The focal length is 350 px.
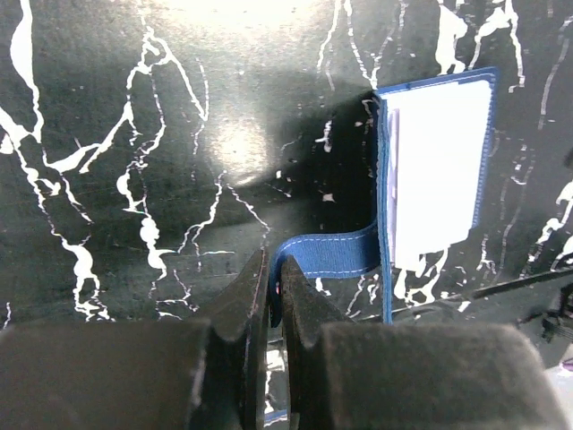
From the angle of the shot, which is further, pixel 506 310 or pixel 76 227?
pixel 506 310

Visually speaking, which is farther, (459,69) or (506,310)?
(506,310)

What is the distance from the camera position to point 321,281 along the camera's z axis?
0.22m

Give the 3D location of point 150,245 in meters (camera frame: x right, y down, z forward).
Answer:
(-0.064, 0.014, 0.174)

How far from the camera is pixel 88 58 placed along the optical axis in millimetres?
135

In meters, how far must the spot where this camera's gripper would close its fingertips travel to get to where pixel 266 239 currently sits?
0.05

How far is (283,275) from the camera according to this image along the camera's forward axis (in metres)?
0.12

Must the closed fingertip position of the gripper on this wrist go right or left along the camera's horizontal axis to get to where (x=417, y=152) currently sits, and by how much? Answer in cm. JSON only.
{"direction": "right", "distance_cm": 7.5}

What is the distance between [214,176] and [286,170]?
3.7cm

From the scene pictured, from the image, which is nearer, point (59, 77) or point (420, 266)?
point (59, 77)

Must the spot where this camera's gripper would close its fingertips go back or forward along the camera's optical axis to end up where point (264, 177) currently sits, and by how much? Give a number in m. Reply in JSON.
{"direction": "forward", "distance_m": 0.031}

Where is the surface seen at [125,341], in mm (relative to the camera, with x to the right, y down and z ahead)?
(-14, 12, 33)

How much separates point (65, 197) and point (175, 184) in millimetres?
47

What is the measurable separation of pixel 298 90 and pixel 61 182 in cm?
11.4

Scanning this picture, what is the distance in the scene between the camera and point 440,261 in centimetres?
25.3

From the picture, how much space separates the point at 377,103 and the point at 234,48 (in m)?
0.08

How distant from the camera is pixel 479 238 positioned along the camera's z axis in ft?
0.85

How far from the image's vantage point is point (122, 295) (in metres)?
0.18

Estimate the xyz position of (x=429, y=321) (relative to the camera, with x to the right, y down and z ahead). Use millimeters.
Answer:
(120, 83, 281)

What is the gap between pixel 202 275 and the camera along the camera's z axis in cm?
19.2

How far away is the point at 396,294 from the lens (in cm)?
25.1

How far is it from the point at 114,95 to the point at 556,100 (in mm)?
266

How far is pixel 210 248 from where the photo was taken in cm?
18.7

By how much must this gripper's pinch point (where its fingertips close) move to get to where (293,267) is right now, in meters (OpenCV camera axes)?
(0.007, -0.001, -0.023)

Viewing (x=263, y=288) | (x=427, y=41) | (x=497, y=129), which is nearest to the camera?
(x=263, y=288)

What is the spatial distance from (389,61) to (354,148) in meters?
0.05

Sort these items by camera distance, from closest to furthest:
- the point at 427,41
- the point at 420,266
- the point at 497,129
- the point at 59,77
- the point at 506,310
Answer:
the point at 59,77 → the point at 427,41 → the point at 497,129 → the point at 420,266 → the point at 506,310
